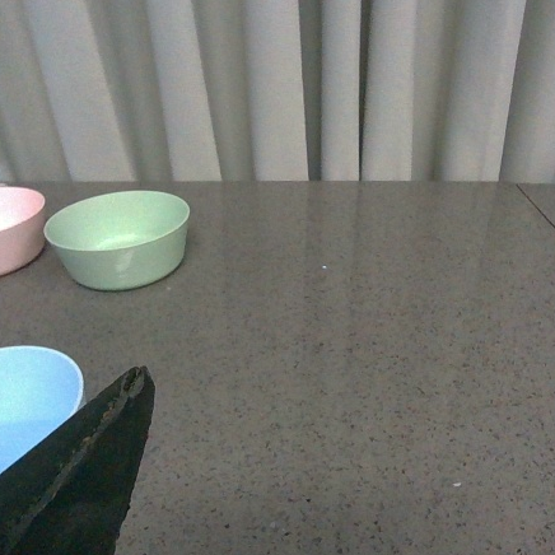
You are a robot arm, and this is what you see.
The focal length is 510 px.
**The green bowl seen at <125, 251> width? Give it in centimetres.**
10.8

